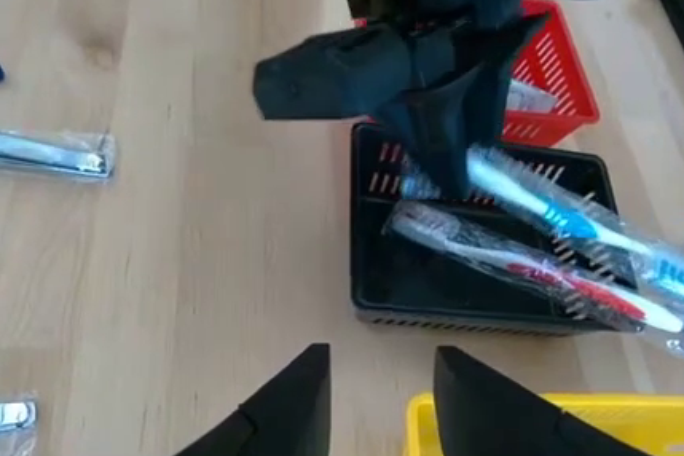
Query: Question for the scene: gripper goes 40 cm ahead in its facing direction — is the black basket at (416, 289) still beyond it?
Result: no
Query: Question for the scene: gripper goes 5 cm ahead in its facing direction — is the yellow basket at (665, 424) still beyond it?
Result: yes
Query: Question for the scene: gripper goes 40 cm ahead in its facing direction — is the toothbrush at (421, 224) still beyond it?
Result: no
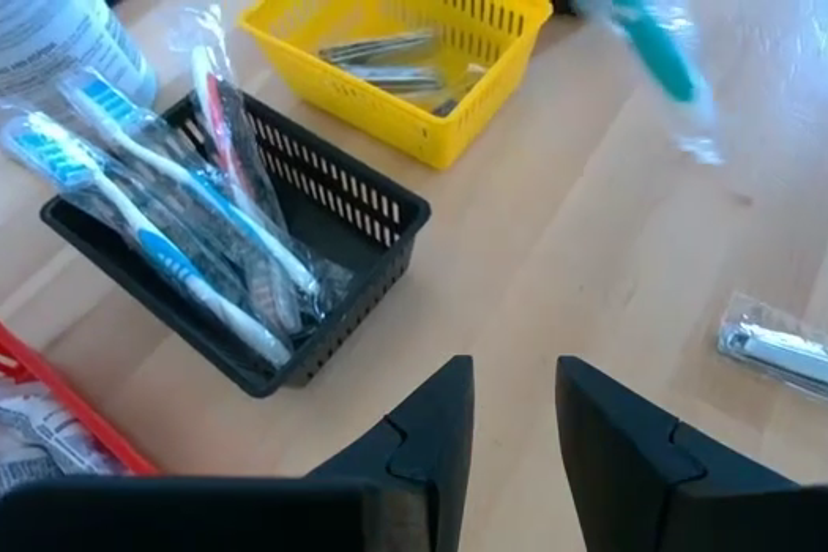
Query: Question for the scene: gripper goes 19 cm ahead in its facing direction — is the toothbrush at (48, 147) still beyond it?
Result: no
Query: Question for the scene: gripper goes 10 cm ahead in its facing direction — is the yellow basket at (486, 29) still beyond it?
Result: yes
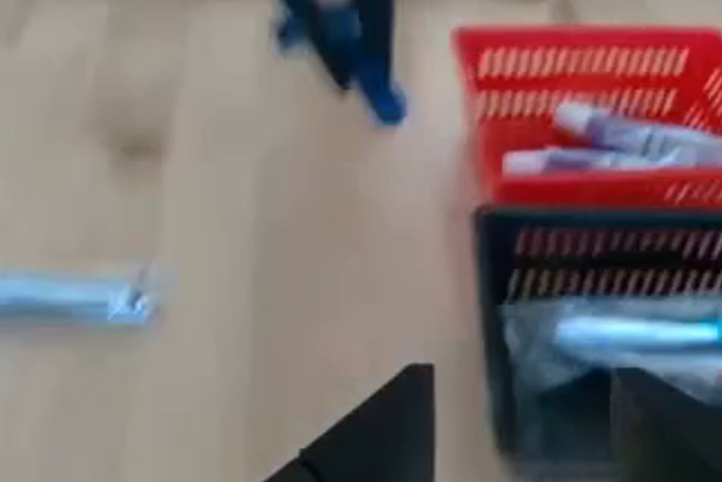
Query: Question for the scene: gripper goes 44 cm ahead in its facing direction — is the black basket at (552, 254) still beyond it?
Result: no
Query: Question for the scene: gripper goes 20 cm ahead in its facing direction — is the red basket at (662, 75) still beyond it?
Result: yes
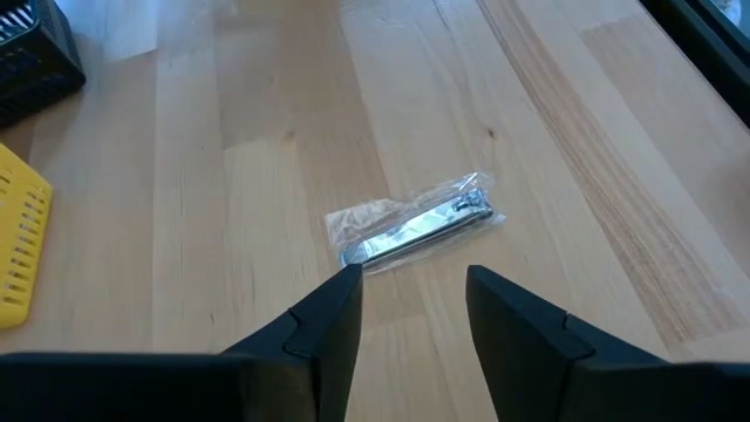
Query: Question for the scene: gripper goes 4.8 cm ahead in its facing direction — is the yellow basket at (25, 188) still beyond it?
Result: yes
